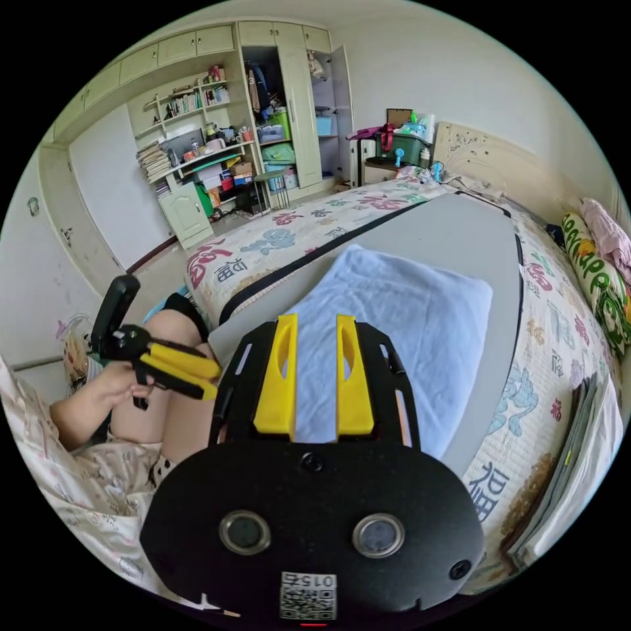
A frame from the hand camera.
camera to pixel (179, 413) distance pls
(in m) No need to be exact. Approximately 0.27 m.
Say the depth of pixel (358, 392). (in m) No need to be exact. Approximately 0.07 m.
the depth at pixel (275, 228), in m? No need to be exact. Approximately 0.75 m.
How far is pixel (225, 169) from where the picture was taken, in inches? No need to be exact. Approximately 95 in.
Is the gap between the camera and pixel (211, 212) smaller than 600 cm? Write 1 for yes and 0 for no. 1
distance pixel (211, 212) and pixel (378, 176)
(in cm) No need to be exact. Approximately 279 cm.
